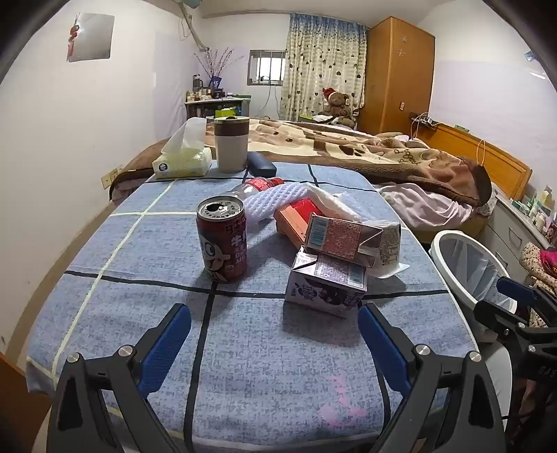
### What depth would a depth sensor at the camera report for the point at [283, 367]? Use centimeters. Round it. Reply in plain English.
In camera coordinates, the point at [283, 367] has a depth of 16 cm.

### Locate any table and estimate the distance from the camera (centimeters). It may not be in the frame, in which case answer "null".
[146, 243], 27 cm

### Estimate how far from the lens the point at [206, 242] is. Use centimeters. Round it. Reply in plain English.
From the viewpoint of this photo, the point at [206, 242] is 20 cm away.

